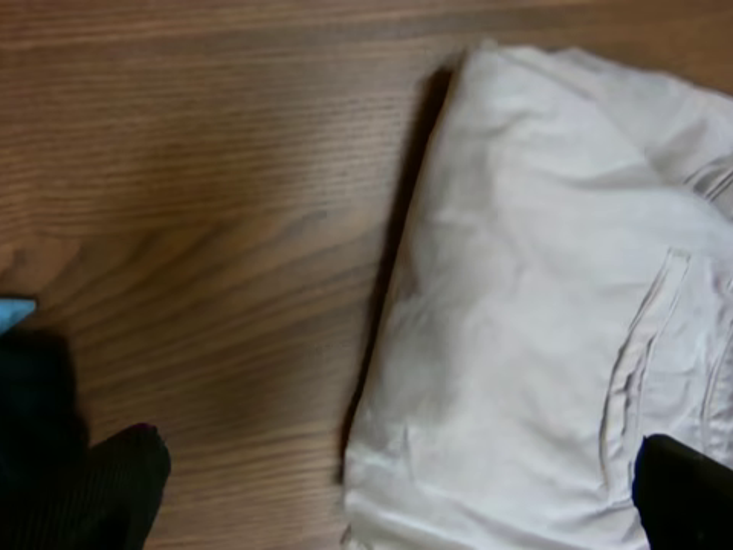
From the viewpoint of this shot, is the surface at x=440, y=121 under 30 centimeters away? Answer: yes
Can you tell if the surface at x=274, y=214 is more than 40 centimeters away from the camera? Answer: no
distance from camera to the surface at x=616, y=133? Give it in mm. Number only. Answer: 250
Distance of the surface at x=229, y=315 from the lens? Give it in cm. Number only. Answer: 27.0
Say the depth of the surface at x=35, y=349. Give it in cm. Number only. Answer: 25.3
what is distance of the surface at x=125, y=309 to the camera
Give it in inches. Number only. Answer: 10.4
